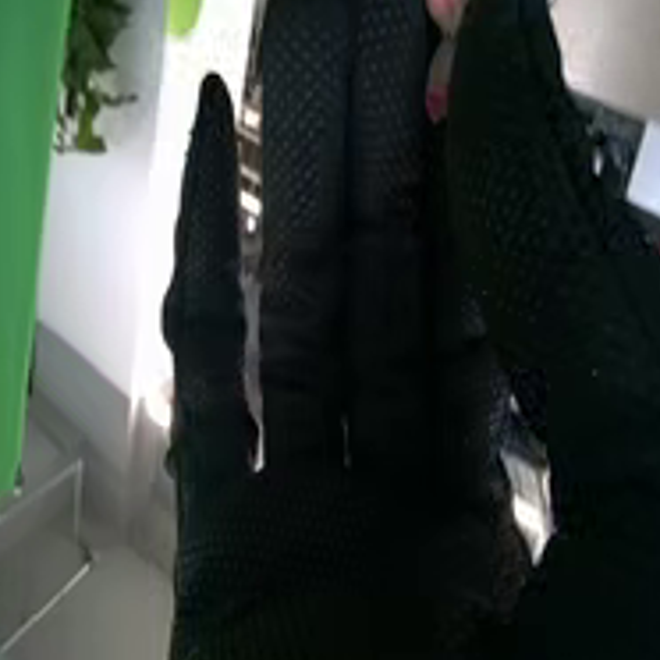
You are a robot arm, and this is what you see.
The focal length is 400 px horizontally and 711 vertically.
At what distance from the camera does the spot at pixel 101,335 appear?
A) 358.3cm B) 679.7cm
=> A)
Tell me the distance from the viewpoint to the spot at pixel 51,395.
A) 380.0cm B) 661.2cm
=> A)
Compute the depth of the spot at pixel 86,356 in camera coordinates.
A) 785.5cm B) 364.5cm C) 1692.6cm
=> B)
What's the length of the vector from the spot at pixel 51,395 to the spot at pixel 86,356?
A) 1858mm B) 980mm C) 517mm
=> C)
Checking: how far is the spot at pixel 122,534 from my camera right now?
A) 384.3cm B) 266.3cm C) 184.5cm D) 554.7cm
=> A)
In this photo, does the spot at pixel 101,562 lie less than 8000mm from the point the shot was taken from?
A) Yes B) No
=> A)
